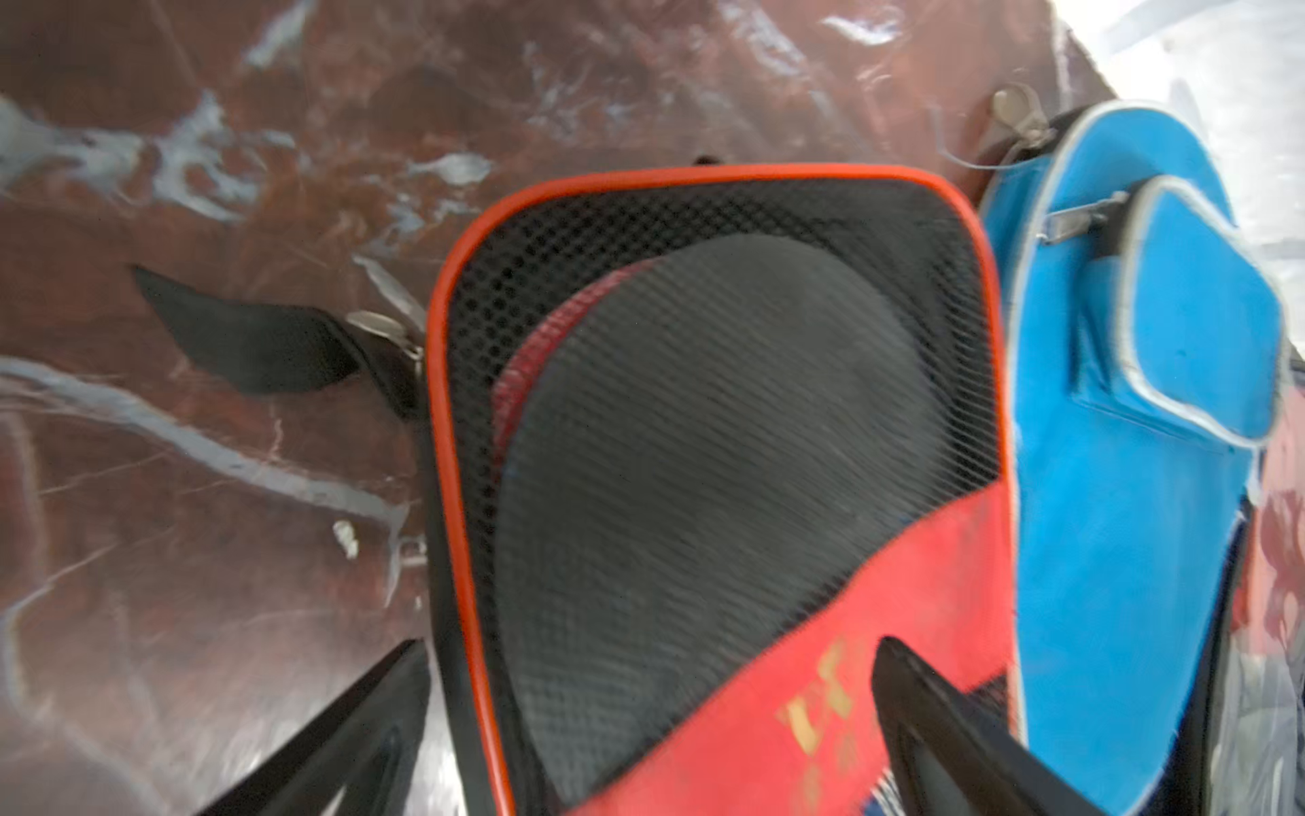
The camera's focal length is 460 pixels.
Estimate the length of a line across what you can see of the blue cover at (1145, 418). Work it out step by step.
Real size ≈ 25.7 cm
Endpoints: (1121, 103), (1171, 745)
Size in the image = sqrt((1171 - 1121)^2 + (745 - 103)^2) = 644 px
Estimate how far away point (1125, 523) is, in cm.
18.5
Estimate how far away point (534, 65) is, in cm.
12.1
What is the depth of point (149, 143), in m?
0.093
